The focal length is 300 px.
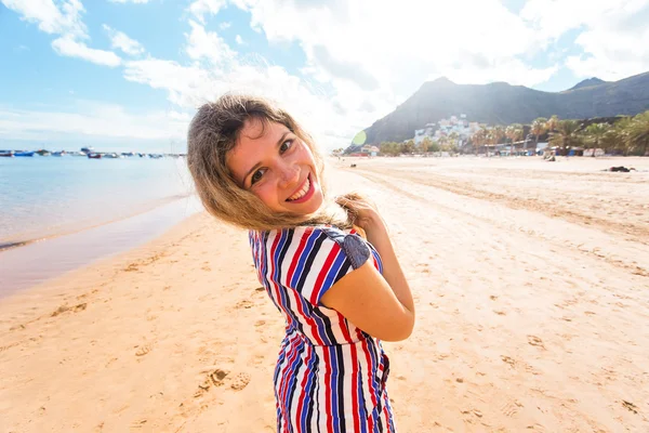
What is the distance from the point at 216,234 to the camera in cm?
947

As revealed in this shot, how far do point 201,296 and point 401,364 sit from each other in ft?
11.3

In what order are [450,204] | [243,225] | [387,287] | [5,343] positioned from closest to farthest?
[387,287], [243,225], [5,343], [450,204]

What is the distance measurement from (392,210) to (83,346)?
30.6 ft

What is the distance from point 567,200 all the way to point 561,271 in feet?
26.1

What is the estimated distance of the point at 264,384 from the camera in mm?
3061

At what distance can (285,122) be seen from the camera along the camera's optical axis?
144cm

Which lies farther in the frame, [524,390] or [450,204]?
[450,204]

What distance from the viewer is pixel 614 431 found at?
2.46 m

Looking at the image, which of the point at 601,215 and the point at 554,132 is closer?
the point at 601,215

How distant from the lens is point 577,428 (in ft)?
8.18

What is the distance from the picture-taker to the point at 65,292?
226 inches

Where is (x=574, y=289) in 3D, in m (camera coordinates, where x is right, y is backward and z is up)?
(3.92, -4.73, -1.14)

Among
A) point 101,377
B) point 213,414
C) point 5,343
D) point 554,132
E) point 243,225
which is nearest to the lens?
point 243,225

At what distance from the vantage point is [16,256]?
803cm

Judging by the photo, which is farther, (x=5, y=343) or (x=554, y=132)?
(x=554, y=132)

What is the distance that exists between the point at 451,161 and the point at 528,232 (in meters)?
44.5

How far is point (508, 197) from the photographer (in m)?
12.8

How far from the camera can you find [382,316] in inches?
40.9

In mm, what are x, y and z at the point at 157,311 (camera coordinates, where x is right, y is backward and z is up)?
(-2581, -4664, -1462)

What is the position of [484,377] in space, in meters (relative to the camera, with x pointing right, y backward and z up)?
(1.62, -3.06, -1.63)

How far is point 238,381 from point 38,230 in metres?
12.6

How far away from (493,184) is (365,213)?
59.6ft
